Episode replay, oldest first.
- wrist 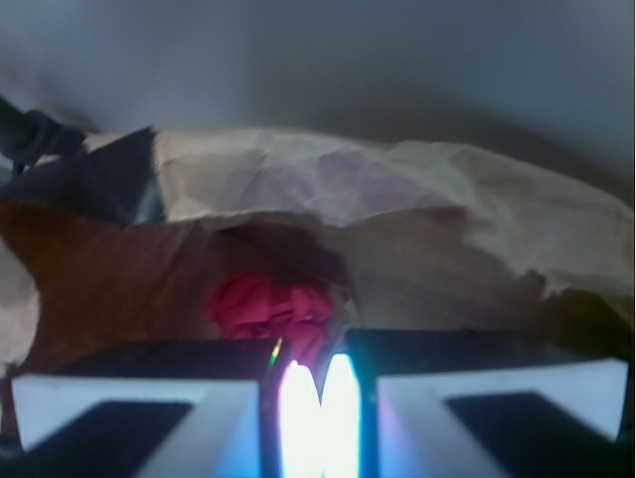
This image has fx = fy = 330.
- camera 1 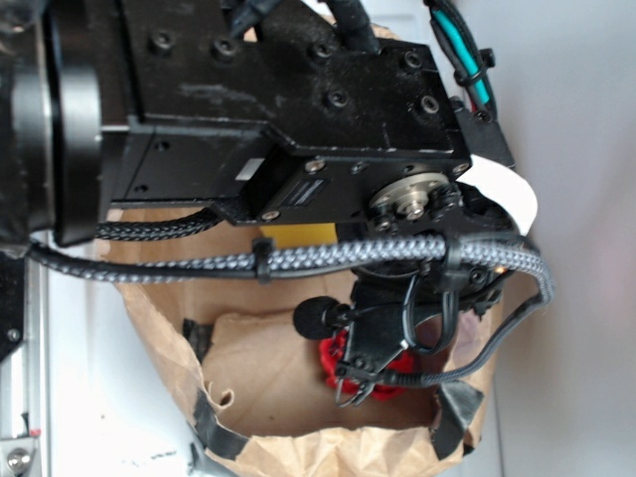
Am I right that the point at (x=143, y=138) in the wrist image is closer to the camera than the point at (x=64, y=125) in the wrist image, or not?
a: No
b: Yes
b
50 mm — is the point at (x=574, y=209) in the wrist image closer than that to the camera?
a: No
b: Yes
a
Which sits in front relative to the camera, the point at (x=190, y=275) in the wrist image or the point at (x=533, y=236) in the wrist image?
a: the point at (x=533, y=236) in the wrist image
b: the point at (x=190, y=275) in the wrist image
a
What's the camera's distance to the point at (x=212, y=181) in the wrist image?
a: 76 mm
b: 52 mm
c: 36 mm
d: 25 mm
a
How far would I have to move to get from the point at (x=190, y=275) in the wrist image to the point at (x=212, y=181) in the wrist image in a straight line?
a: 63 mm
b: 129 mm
b
